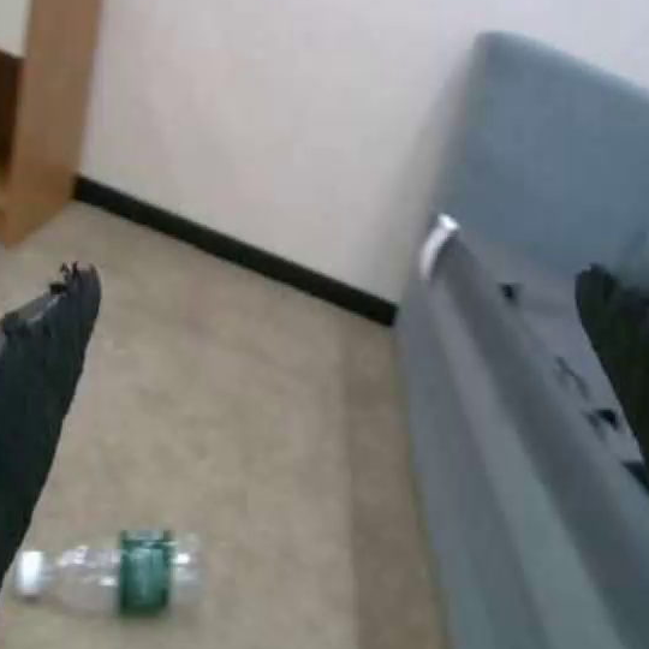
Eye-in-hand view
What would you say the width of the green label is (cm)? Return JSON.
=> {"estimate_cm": 5.0}
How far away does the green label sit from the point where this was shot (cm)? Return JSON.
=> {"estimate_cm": 59.4}
